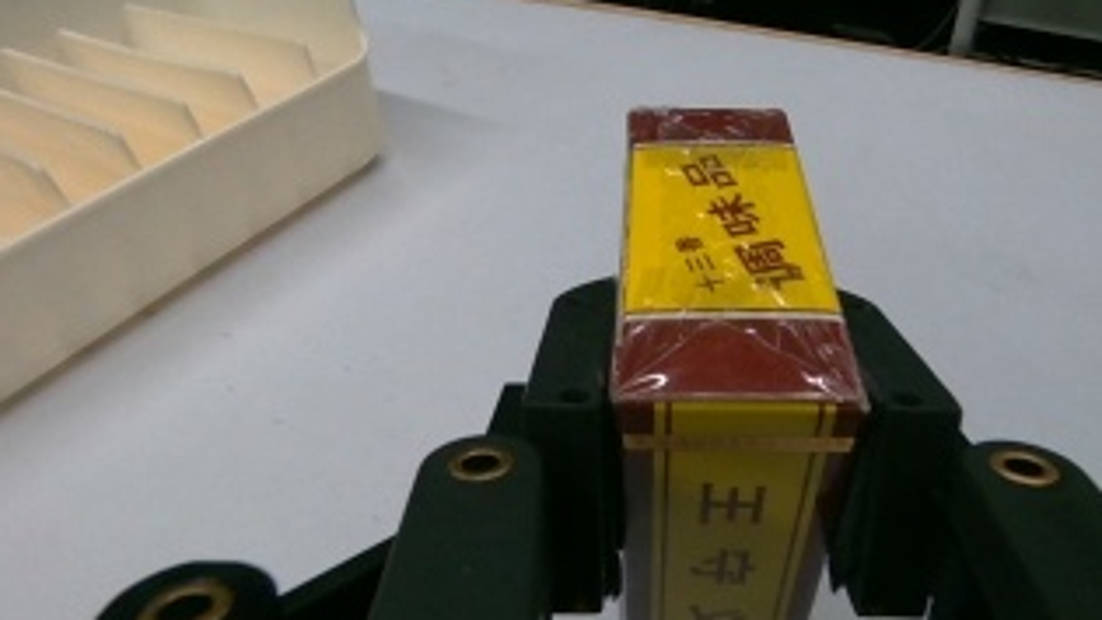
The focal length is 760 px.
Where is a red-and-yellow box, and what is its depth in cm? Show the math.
Location: (739, 397)
Edge pixels: (620, 423), (855, 423)
Apparent span = 855 - 620 = 235 px
Real span: about 2.3 cm
Depth = focal length * real span / apparent span = 760 * 2.3 / 235 = 7.4 cm
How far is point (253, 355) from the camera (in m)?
0.257
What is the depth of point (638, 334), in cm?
8.1
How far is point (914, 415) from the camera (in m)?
0.075
